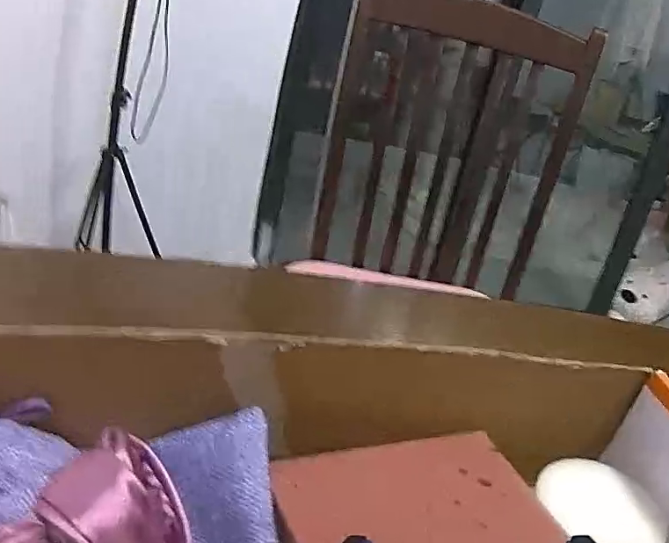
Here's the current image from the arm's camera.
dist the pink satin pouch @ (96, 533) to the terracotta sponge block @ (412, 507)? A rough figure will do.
Straight line: 13cm.

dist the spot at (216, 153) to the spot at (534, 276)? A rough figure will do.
Straight line: 109cm.

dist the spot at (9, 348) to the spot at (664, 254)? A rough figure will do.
Straight line: 255cm.

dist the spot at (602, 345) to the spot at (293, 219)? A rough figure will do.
Straight line: 152cm.

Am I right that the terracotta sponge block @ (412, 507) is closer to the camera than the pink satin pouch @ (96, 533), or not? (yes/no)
no

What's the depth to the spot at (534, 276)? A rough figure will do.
209cm.

